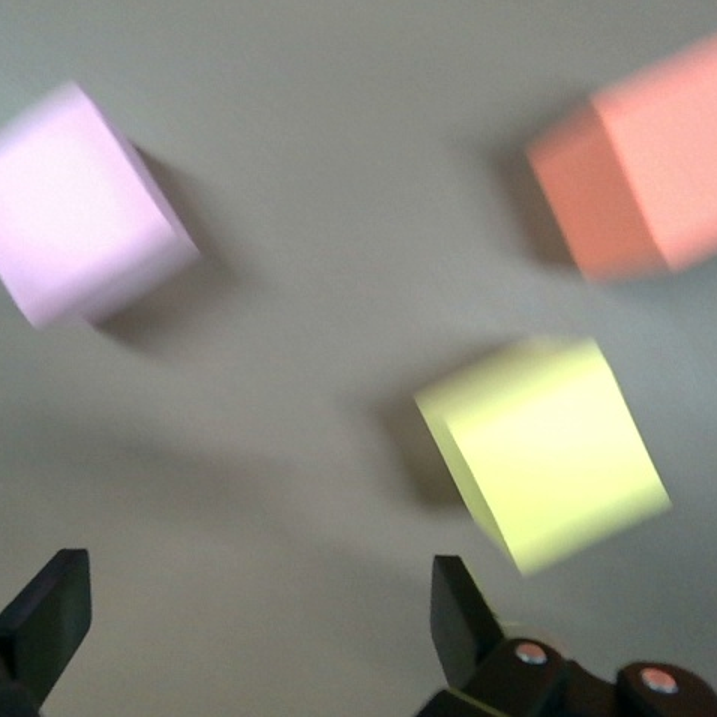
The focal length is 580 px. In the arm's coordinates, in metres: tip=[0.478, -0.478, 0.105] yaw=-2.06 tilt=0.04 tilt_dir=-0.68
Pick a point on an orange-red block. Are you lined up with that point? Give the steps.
Orange-red block: at (663, 153)
Where the gripper would land: (275, 483)
Gap right in the picture ≈ 0.145 m
Gap up in the picture ≈ 0.133 m
Picture right, in the arm's axes = (cos(yaw), sin(yaw)) = (cos(-2.06), sin(-2.06)) = (-0.470, -0.883)
Picture up, in the arm's axes = (-sin(yaw), cos(yaw)) = (0.883, -0.470)
Move = gap right × picture right + gap up × picture up = 0.145 × (-0.470, -0.883) + 0.133 × (0.883, -0.470) = (0.049, -0.191) m
Goal = tip + move = (0.478, -0.478) + (0.049, -0.191) = (0.527, -0.669) m
Length of the move = √(0.049² + (-0.191)²) = 0.197 m
Lined up (within 0.02 m)? 0.197 ≥ 0.02, so no
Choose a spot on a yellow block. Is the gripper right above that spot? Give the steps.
Yellow block: at (545, 450)
Where the gripper would land: (275, 483)
Gap right in the picture ≈ 0.102 m
Gap up in the picture ≈ 0.026 m
Picture right, in the arm's axes = (cos(yaw), sin(yaw)) = (cos(-2.06), sin(-2.06)) = (-0.470, -0.883)
Picture up, in the arm's axes = (-sin(yaw), cos(yaw)) = (0.883, -0.470)
Move = gap right × picture right + gap up × picture up = 0.102 × (-0.470, -0.883) + 0.026 × (0.883, -0.470) = (-0.025, -0.102) m
Goal = tip + move = (0.478, -0.478) + (-0.025, -0.102) = (0.453, -0.580) m
Length of the move = √((-0.025)² + (-0.102)²) = 0.105 m
Lined up (within 0.02 m)? 0.105 ≥ 0.02, so no
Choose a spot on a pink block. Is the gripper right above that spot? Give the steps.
Pink block: at (62, 204)
Where the gripper would land: (275, 483)
Gap right in the picture ≈ -0.071 m
Gap up in the picture ≈ 0.119 m
Picture right, in the arm's axes = (cos(yaw), sin(yaw)) = (cos(-2.06), sin(-2.06)) = (-0.470, -0.883)
Picture up, in the arm's axes = (-sin(yaw), cos(yaw)) = (0.883, -0.470)
Move = gap right × picture right + gap up × picture up = -0.071 × (-0.470, -0.883) + 0.119 × (0.883, -0.470) = (0.138, 0.007) m
Goal = tip + move = (0.478, -0.478) + (0.138, 0.007) = (0.616, -0.471) m
Length of the move = √(0.138² + 0.007²) = 0.138 m
Lined up (within 0.02 m)? 0.138 ≥ 0.02, so no
